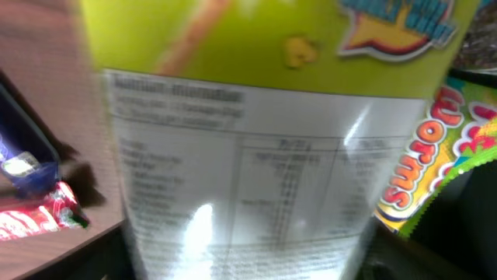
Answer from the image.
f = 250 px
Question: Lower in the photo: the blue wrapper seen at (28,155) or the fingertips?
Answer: the fingertips

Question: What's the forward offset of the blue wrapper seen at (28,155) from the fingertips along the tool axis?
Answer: 60 mm

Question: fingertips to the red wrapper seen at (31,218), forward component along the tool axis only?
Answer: 54 mm

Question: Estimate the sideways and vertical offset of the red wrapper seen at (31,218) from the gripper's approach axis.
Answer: left 143 mm / down 46 mm

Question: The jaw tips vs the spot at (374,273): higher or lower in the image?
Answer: higher

